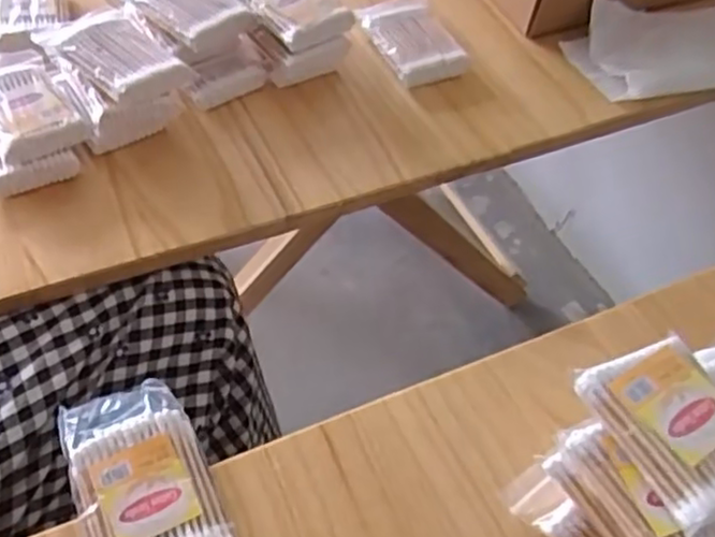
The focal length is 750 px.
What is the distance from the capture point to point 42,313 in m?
0.412

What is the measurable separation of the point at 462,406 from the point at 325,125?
0.776 feet

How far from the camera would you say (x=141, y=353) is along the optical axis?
434 mm

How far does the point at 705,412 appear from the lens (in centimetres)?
31.2

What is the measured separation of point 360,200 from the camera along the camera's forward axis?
48.2 cm

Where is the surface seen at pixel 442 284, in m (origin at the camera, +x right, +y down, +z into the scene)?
(0.123, 0.024, 1.105)

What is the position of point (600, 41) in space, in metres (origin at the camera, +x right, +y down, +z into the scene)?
(0.185, -0.173, 0.595)

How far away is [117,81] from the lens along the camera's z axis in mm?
446

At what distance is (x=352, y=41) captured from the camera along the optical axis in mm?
533

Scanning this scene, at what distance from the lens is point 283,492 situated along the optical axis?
34.9cm

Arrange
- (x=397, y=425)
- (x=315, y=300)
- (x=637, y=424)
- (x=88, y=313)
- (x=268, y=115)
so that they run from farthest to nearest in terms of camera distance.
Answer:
1. (x=315, y=300)
2. (x=268, y=115)
3. (x=88, y=313)
4. (x=397, y=425)
5. (x=637, y=424)

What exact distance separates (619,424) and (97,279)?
0.287 m

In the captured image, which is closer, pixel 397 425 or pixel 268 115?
pixel 397 425

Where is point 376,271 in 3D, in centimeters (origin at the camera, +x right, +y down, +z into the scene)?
(2.6, 0.5, 111.6)

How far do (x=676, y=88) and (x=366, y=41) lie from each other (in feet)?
0.738

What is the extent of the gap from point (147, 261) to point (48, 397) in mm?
97

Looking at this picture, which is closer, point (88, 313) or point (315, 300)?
point (88, 313)

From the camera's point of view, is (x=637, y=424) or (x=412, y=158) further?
(x=412, y=158)

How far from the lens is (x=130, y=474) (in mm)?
333

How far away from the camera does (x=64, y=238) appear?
1.423 ft

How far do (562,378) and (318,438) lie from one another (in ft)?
0.439

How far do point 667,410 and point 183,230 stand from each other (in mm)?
279

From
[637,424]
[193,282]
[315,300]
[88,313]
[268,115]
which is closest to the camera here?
[637,424]
